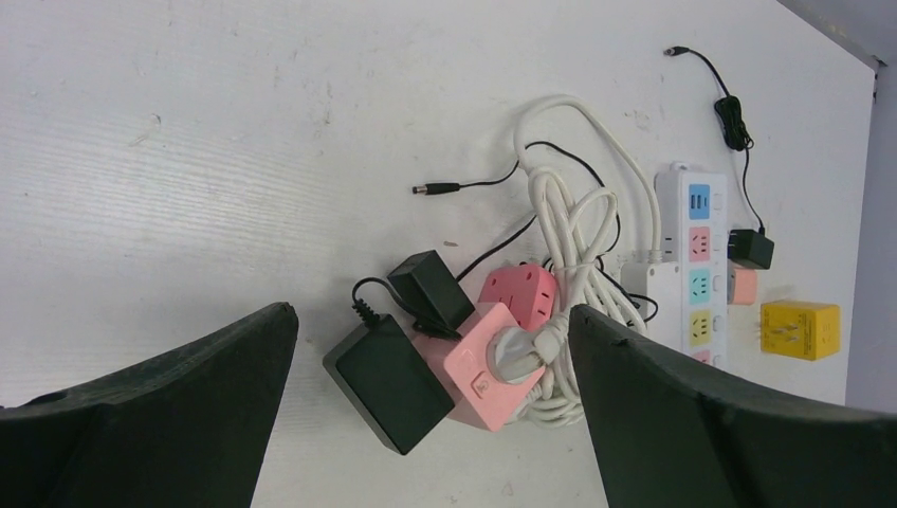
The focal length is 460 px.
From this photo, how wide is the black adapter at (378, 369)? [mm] Maybe 47 mm.
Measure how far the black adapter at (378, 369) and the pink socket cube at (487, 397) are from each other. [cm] I'd say 6.7 cm.
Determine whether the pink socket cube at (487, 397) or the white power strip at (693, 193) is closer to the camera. Should be the pink socket cube.
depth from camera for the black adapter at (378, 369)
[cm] I'd say 26.1 cm.
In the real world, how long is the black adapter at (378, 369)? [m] 0.076 m or so.
